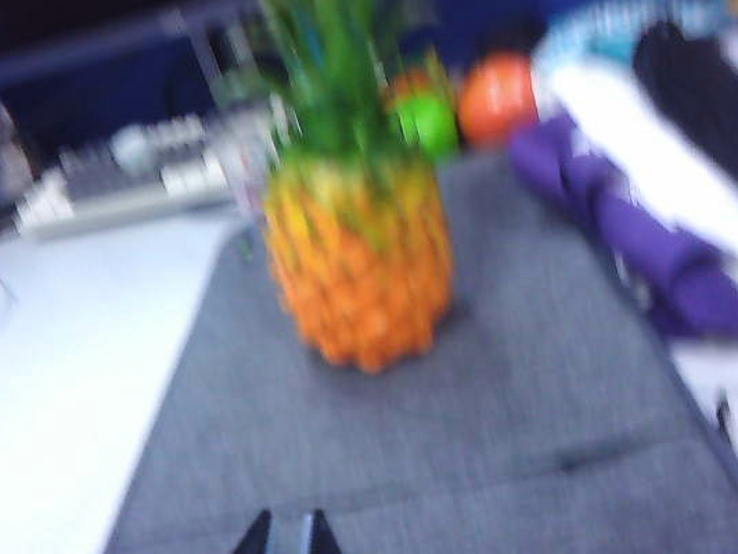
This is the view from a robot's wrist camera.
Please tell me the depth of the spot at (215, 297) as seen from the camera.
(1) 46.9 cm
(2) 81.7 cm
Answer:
1
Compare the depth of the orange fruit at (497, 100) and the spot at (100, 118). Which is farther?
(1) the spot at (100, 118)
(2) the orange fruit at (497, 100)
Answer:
1
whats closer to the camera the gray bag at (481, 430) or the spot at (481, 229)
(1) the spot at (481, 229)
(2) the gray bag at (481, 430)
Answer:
2
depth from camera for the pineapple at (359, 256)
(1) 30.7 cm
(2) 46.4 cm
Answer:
1
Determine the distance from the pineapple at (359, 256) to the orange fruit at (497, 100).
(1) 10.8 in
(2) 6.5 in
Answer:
1
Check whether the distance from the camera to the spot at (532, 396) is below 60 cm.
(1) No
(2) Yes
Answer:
2
